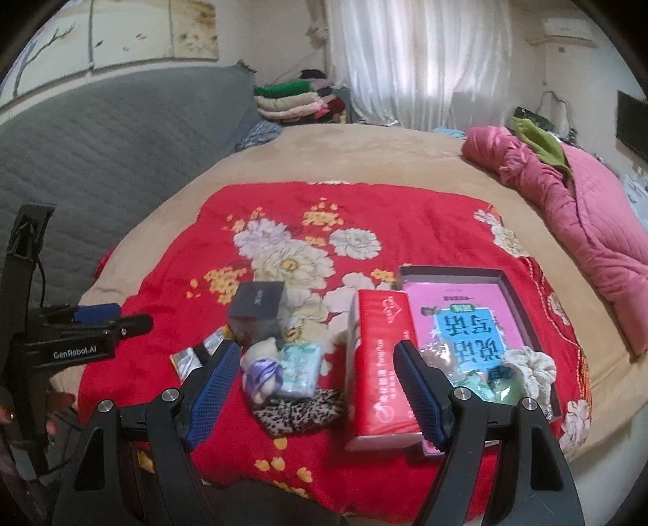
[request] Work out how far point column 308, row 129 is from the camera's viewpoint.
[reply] 146.2 cm
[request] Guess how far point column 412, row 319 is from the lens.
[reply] 27.2 cm
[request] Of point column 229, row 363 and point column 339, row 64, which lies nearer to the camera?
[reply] point column 229, row 363
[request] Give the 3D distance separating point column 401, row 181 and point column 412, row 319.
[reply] 62.7 cm
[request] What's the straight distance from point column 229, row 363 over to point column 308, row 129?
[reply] 169.8 cm
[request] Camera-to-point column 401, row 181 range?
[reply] 75.6 cm
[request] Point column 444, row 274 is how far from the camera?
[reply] 41.0 cm
